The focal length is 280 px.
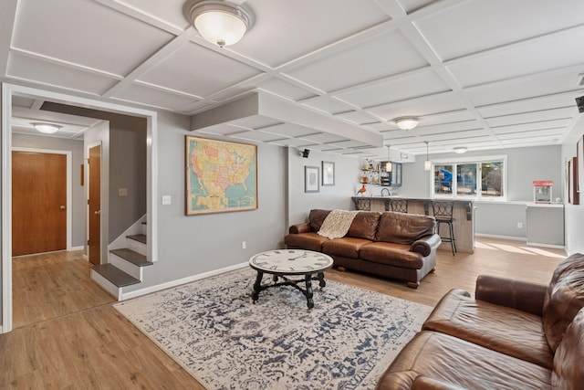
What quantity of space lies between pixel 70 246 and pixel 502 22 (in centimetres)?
772

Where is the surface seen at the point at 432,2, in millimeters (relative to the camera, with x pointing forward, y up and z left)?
(1537, 1068, -777)

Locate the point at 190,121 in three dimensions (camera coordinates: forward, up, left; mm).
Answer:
(3998, 1053, 1468)

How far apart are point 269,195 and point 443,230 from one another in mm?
3837

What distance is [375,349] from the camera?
91.4 inches

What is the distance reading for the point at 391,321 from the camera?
2783 mm

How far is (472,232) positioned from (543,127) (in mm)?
2211

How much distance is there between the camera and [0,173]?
8.49 feet

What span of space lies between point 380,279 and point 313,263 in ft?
4.47

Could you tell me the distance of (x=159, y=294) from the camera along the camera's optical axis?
352 centimetres

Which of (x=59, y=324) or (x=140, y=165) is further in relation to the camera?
(x=140, y=165)

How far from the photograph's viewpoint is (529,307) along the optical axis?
2033 millimetres

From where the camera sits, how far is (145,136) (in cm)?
478

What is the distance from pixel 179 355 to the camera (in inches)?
88.5

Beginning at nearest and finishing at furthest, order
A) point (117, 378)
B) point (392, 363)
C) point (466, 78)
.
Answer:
point (392, 363) < point (117, 378) < point (466, 78)

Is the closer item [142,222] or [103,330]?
[103,330]

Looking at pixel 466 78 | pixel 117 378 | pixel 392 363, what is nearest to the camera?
pixel 392 363

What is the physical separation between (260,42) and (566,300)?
251cm

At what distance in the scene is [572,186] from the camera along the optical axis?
14.8 feet

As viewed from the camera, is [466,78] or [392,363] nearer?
[392,363]

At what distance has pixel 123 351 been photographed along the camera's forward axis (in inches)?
91.5

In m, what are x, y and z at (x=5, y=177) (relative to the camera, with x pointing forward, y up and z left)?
(2.62, 0.16, 2.70)

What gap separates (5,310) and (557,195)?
993 cm
